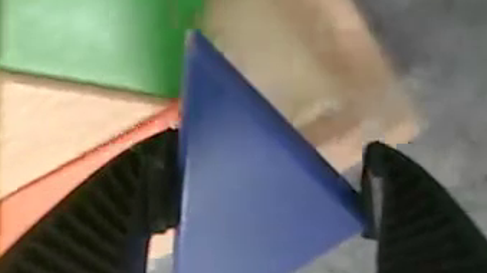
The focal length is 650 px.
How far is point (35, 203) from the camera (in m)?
0.156
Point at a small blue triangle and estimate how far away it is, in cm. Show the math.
Position in the image: (265, 209)
Edge pixels: (182, 185), (354, 195)
Apparent size = sqrt((354 - 182)^2 + (195 - 185)^2) = 172 px
True size ≈ 3.1 cm
Distance = focal length * true size / apparent size = 650 * 3.1 / 172 = 11.7 cm
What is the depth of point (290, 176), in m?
0.113
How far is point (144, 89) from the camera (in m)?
0.138
